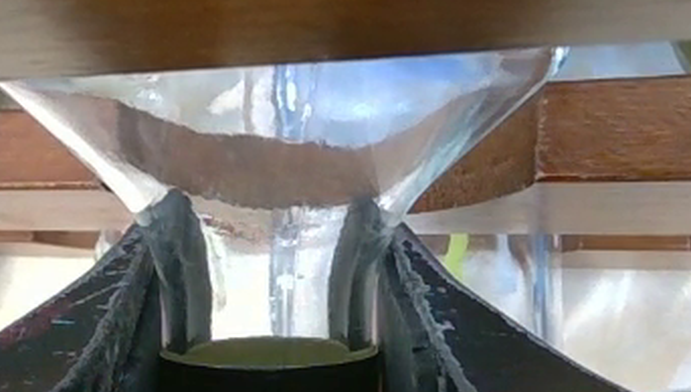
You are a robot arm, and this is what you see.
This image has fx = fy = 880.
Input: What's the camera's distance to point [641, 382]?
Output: Close to 26cm.
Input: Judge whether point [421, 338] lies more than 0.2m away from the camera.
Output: no
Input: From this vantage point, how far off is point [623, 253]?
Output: Somewhere near 23cm.
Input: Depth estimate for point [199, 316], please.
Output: About 11cm.
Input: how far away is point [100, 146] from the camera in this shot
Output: About 11cm.
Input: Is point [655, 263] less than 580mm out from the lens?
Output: yes
